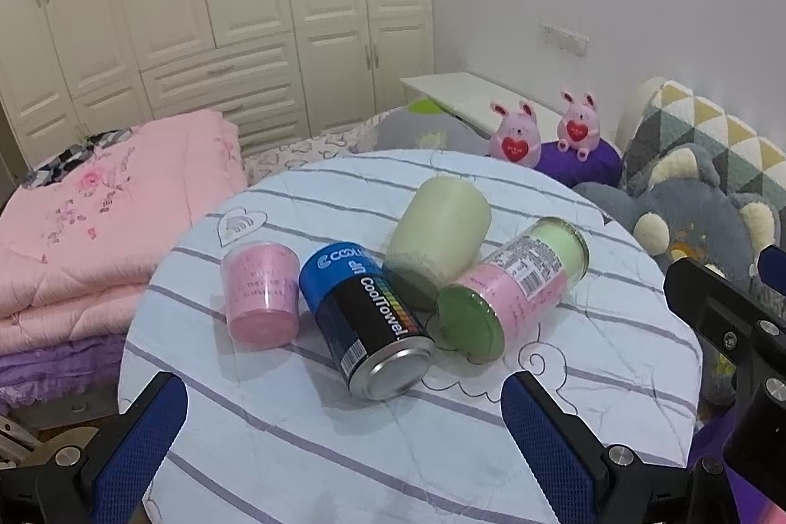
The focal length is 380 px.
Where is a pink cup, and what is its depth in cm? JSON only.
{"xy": [261, 298], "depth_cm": 26.3}
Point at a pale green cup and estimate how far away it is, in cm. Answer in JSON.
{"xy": [440, 230], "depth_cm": 28.3}
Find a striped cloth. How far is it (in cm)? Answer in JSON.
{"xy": [412, 477], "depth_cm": 20.1}
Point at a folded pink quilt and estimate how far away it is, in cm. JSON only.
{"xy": [91, 242], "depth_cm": 69.3}
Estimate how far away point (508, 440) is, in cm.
20.9
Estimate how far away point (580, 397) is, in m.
0.221
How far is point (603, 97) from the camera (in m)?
0.941
